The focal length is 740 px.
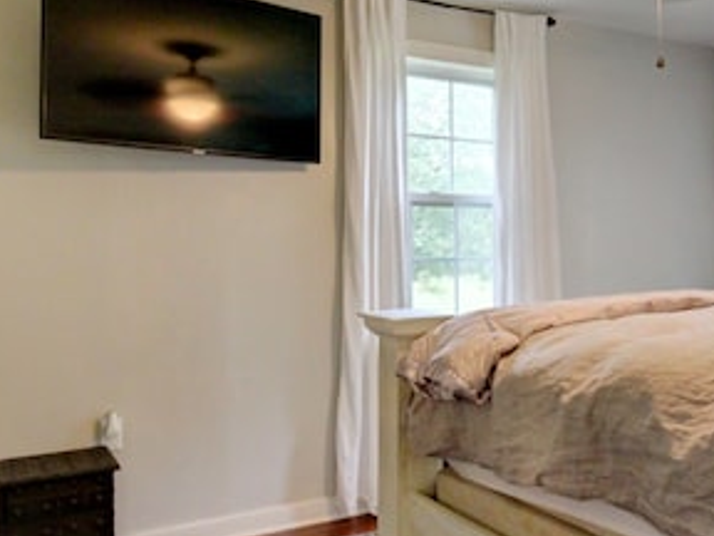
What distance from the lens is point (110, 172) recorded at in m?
2.94

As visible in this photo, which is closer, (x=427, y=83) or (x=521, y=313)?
(x=521, y=313)

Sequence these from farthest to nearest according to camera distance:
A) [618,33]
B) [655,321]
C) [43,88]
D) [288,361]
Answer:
[618,33]
[288,361]
[43,88]
[655,321]

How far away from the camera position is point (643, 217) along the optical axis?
406cm

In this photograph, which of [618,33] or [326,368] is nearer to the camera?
[326,368]

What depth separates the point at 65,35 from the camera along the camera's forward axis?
8.77ft

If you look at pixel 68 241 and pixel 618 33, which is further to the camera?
pixel 618 33

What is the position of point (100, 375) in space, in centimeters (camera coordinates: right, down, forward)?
(-94, 41, 293)

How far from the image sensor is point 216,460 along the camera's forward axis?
3.10 meters

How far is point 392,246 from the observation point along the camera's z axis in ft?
10.8

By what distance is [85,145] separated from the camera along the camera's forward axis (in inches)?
114

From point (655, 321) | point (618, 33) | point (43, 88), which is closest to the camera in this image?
point (655, 321)

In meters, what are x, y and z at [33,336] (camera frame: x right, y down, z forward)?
(-1.14, 0.25, 2.85)

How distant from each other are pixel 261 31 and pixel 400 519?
6.39 feet

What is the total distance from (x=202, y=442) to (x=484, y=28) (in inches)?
90.9

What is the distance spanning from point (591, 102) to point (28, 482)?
3102 mm

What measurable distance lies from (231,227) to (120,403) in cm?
80

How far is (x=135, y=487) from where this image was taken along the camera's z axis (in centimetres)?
297

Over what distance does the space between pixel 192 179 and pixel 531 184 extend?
5.25ft

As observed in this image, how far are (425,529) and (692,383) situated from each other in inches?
40.4

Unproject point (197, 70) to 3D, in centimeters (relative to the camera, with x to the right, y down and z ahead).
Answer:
(-58, -74, 292)

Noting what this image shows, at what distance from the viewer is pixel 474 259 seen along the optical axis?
12.0ft

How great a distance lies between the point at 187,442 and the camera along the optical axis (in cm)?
305
